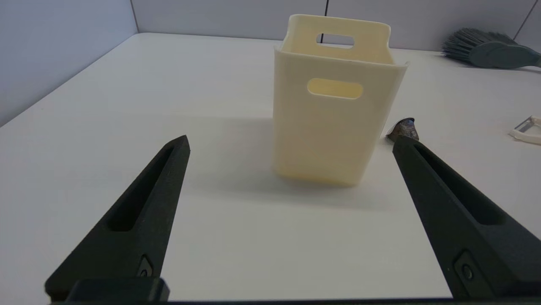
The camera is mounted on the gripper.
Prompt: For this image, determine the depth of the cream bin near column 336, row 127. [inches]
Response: 8.9 inches

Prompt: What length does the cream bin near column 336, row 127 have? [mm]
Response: 162 millimetres

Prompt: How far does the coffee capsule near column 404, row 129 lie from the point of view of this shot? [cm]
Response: 30.9 centimetres

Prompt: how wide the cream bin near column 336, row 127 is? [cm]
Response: 9.2 centimetres

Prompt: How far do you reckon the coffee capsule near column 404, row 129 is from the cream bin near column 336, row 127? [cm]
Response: 12.6 centimetres

